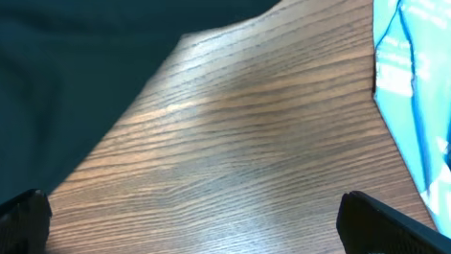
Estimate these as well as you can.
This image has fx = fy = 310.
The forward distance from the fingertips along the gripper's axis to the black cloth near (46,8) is 21.6 centimeters.
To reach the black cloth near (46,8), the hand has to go left.
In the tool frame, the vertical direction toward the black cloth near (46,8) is up.
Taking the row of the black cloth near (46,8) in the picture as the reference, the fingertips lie below it.
